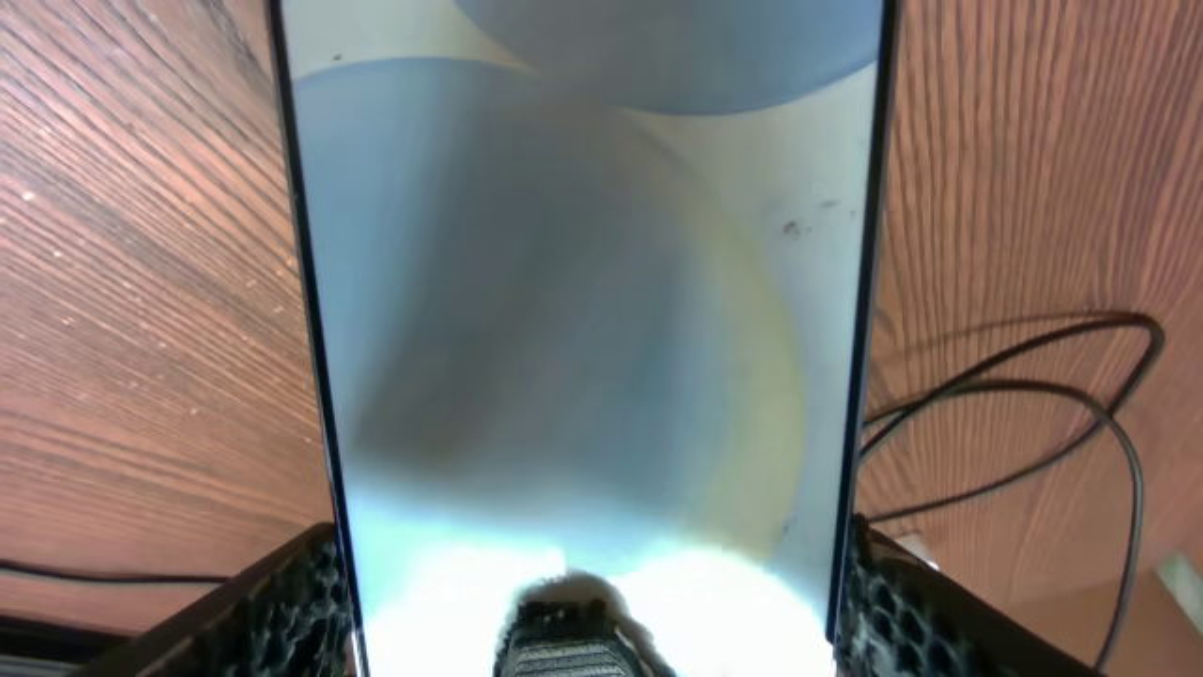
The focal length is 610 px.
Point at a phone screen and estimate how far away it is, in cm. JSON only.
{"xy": [585, 283], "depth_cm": 7.2}
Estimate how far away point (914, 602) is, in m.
0.07
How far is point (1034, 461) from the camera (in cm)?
39.2
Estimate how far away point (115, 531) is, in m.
0.28
